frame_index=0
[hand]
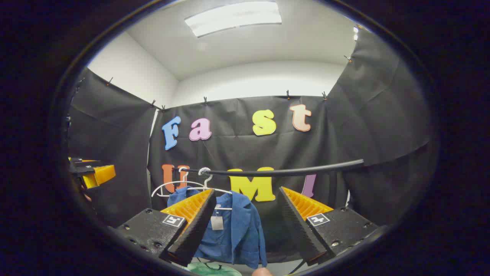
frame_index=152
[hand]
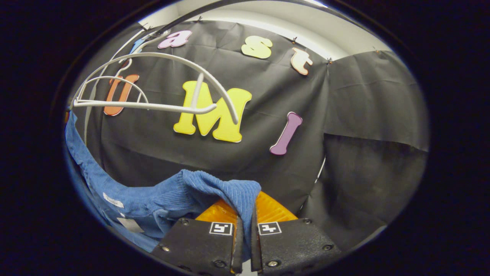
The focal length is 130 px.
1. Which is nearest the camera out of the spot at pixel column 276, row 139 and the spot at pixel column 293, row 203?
the spot at pixel column 276, row 139
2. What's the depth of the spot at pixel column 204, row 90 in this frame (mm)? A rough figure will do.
about 529 millimetres
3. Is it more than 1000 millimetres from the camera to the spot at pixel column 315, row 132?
nope
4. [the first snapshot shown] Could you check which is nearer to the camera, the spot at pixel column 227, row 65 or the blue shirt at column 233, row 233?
the blue shirt at column 233, row 233
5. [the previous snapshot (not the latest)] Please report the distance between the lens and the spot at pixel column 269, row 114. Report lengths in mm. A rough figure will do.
about 1022 millimetres
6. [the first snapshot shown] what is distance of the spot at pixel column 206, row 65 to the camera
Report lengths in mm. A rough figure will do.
about 1957 millimetres
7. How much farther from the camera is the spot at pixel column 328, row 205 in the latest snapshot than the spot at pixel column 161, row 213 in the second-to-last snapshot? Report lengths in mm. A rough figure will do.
537 millimetres
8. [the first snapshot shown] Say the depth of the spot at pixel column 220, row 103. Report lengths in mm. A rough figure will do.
about 1131 millimetres
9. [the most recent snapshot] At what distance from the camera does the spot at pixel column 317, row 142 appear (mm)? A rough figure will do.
about 754 millimetres
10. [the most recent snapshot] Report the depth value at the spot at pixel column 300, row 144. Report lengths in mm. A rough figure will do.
about 719 millimetres
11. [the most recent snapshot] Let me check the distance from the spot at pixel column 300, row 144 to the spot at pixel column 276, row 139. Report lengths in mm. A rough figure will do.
about 191 millimetres
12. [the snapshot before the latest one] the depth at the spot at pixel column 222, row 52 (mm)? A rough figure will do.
about 1677 millimetres
